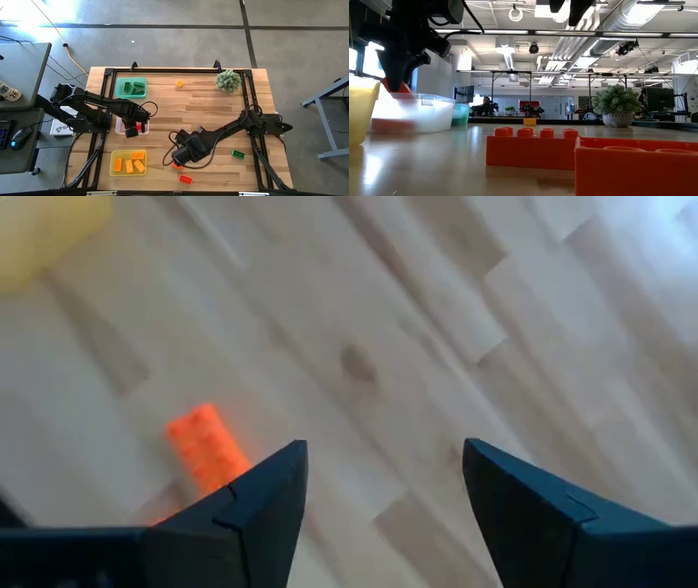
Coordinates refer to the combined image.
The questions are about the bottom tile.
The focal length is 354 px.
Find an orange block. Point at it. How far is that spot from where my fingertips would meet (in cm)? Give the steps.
Where the fingertips would meet: at (389, 453), depth: about 10.9 cm
Orange block: at (205, 449), depth: about 23.6 cm
Ahead = object depth - fingertip depth = 23.6 - 10.9 = 12.7 cm
Right of the fingertips: about -11.1 cm
Down from the fingertips: about 1.9 cm
Distance = sqrt(ahead^2 + right^2 + down^2) = sqrt(12.7^2 + (-11.1)^2 + 1.9^2) = 17.0 cm
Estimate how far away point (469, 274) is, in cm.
27.4
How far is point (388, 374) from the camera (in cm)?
26.9
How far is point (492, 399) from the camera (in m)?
0.28
